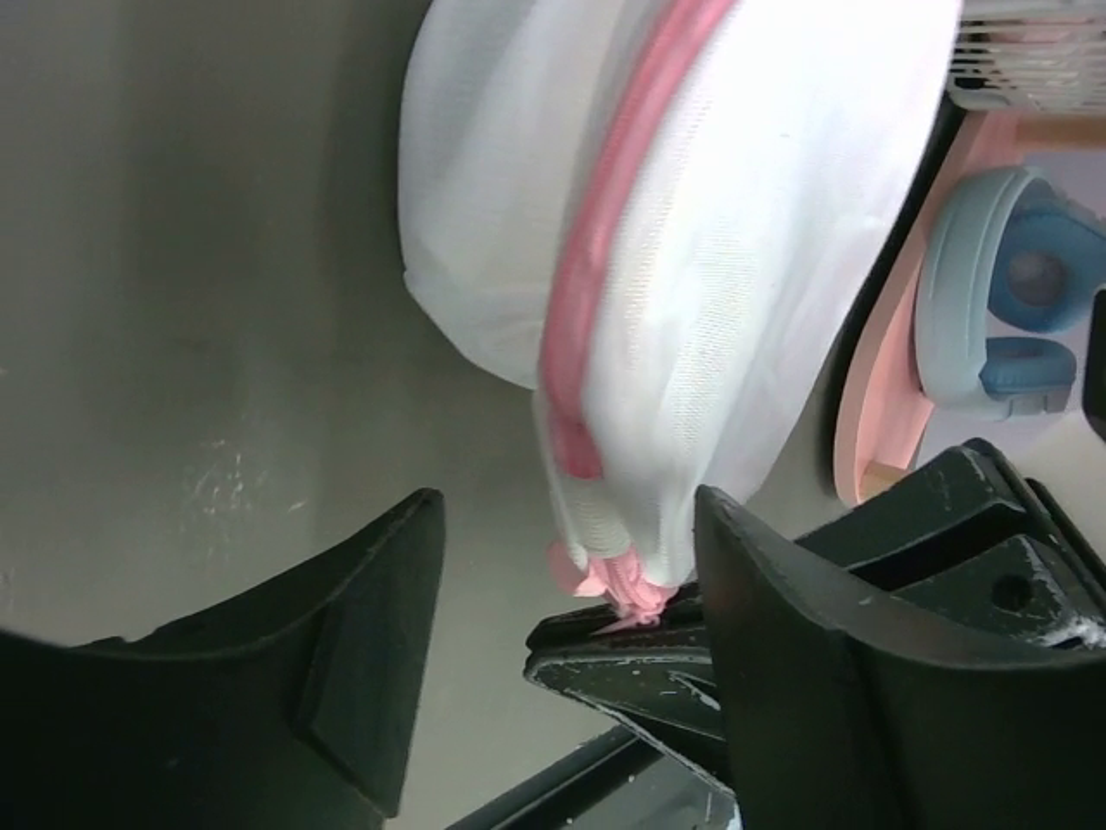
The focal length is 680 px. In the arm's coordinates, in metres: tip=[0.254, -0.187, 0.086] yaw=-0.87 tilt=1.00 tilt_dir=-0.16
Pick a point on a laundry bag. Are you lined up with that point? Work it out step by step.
Laundry bag: pixel (726, 225)
Spot straight below the gripper: (566, 503)
Error right in the picture ~ 0.016 m
Error up in the picture ~ 0.059 m
Picture right, in the arm's axes = (cos(yaw), sin(yaw)) = (cos(-0.87), sin(-0.87)) = (0.645, -0.764)
Picture up, in the arm's axes = (-sin(yaw), cos(yaw)) = (0.764, 0.645)
Move = error right * picture right + error up * picture up = 0.016 * (0.645, -0.764) + 0.059 * (0.764, 0.645) = (0.055, 0.026) m
Goal = tip + move = (0.254, -0.187) + (0.055, 0.026) = (0.309, -0.161) m
Distance to move = sqrt(0.055**2 + 0.026**2) = 0.061 m
Lined up (within 0.02 m)? 0.061 >= 0.02, so no
